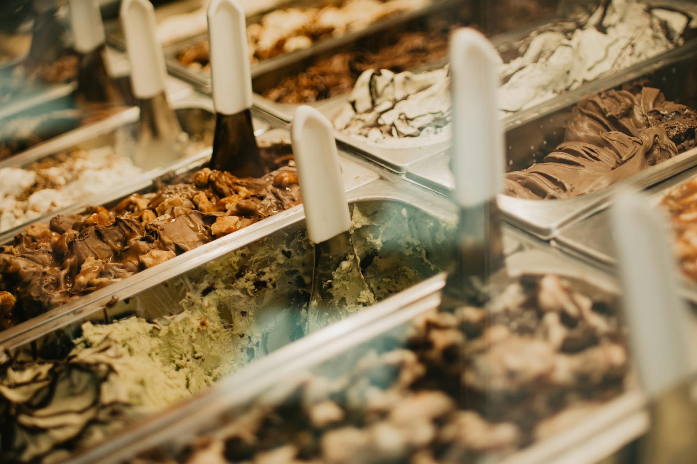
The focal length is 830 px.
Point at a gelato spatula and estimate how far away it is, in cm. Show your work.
Pixel: (475, 168)
Edge pixels: (475, 30), (475, 302)
Span in the image = 302 - 30 = 272 px
Real span ≈ 19.0 cm
Distance from the camera = focal length × real span / span in the image = 830 × 19.0 / 272 = 58.0 cm
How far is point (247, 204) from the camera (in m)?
0.802
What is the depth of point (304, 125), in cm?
63.3
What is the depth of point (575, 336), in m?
0.591
